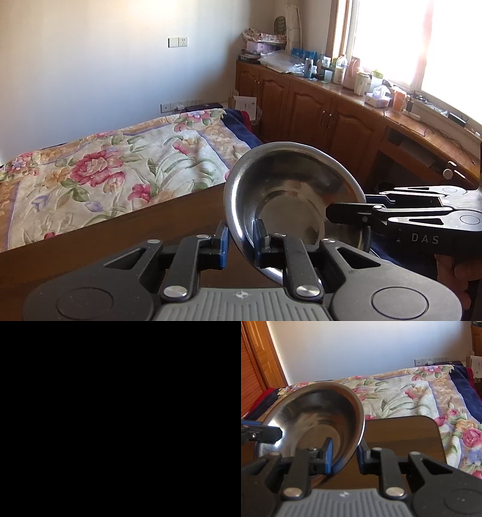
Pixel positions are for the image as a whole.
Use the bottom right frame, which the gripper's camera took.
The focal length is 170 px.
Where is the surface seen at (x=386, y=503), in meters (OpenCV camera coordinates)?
(0.009, 0.029, 0.055)

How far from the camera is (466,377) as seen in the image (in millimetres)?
1033

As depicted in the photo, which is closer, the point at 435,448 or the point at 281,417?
the point at 281,417

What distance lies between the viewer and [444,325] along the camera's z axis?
1.623 metres

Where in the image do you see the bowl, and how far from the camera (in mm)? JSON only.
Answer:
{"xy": [318, 420], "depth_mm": 194}

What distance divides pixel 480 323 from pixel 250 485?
6.811ft

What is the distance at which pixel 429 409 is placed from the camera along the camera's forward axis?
859 millimetres

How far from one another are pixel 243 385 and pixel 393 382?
113.3 cm

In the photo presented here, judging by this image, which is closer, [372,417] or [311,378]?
[372,417]

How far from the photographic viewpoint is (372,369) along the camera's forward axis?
2106 mm

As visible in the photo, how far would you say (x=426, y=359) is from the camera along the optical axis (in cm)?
190.2

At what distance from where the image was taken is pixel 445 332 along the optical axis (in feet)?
5.476

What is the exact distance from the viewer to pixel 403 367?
202.1cm

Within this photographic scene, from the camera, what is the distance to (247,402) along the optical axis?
1.132 meters

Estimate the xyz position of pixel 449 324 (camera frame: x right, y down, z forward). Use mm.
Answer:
(1050, -1039, 1604)

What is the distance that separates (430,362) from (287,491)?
216.6 cm

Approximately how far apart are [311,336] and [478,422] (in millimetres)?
2041

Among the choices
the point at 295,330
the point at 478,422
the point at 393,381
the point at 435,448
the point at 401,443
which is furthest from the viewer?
the point at 295,330
